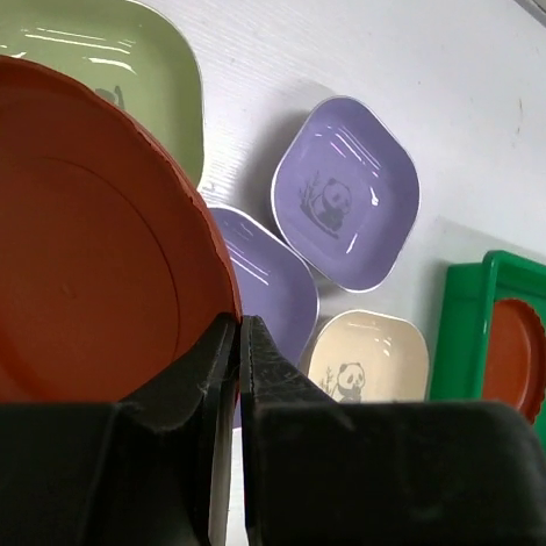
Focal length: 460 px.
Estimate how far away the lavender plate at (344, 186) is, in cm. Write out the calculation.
Real size ≈ 13.4 cm
Edges: (286, 152), (408, 233)
Size in the image = √((408 - 286)² + (233 - 152)²) = 146 px
Depth = focal length × real size / size in the image = 460 × 13.4 / 146 = 42.2 cm
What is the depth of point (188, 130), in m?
0.318
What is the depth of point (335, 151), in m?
0.404
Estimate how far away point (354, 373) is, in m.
0.426
